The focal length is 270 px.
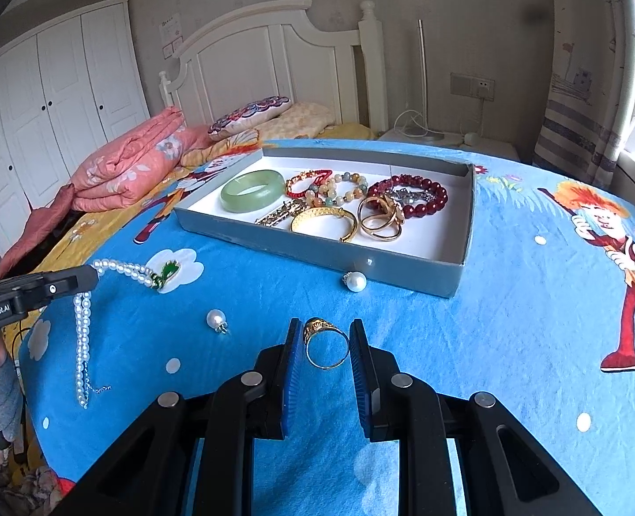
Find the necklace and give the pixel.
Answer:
[82,323]

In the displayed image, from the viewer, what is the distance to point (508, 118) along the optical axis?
2.459ft

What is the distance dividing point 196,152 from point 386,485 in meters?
1.229

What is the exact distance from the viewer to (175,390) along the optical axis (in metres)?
0.146

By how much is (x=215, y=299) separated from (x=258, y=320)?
0.046m

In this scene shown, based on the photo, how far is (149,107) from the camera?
1.710 m

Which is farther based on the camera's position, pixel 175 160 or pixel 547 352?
pixel 175 160

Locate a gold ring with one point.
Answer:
(326, 345)

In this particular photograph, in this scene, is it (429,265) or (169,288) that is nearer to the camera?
(429,265)

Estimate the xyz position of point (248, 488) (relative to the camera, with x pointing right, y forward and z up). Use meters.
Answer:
(-0.016, 0.044, -0.053)

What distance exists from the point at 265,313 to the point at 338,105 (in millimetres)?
1123

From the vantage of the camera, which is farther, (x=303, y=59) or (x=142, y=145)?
(x=303, y=59)

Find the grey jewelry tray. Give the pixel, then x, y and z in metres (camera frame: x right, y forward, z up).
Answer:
[456,275], at (0.085, 0.150, -0.010)

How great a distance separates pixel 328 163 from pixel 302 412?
294 mm

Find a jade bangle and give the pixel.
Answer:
[253,190]

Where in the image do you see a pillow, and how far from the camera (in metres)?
[248, 115], 0.915 metres

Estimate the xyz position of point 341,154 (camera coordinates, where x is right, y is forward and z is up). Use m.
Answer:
(0.030, 0.325, 0.130)

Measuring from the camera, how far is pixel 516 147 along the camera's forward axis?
797mm

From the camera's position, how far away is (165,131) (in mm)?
1007

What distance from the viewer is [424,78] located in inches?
30.63

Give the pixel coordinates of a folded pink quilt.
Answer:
(134,163)

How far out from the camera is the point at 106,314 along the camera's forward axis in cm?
21.0

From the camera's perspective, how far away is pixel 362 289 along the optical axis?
18.3 centimetres
